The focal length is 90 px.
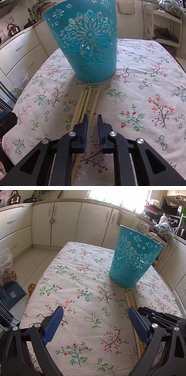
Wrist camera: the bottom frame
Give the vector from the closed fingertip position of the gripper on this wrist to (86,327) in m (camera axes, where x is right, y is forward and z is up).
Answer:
(-0.016, 0.017, -0.046)

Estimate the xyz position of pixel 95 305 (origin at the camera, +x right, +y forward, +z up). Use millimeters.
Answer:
(6, 189, -49)

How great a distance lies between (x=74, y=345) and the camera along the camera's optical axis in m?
0.116

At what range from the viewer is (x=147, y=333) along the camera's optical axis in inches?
2.33

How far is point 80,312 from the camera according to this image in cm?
16.7

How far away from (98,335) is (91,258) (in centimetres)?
26.5

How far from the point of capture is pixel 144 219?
0.747m

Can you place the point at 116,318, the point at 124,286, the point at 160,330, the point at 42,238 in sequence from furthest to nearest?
the point at 42,238
the point at 124,286
the point at 116,318
the point at 160,330

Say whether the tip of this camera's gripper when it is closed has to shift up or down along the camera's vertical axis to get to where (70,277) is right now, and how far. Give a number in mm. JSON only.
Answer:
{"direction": "up", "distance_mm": 48}

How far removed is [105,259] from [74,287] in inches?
7.84

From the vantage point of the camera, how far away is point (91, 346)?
0.396 ft

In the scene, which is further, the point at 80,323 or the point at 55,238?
the point at 55,238

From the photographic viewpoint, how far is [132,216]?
2.205 feet

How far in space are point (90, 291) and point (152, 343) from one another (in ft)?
0.592

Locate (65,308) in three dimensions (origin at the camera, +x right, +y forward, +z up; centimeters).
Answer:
(-5.6, 16.5, -5.1)

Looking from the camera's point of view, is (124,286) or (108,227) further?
(108,227)

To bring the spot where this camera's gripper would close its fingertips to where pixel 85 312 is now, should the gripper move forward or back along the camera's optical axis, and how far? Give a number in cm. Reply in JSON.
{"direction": "forward", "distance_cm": 3.9}

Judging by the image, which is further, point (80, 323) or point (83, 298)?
point (83, 298)

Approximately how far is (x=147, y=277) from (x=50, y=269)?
370 mm

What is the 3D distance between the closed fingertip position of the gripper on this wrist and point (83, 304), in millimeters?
59

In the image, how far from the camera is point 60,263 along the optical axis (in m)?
0.267

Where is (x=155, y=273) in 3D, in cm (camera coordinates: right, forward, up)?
(33.9, 38.8, 5.4)

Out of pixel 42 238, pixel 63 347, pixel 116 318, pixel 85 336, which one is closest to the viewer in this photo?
pixel 63 347

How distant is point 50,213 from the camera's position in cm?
77.6

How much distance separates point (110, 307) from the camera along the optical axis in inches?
7.59

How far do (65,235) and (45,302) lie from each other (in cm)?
112.3

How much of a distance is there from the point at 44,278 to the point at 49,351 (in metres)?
0.175
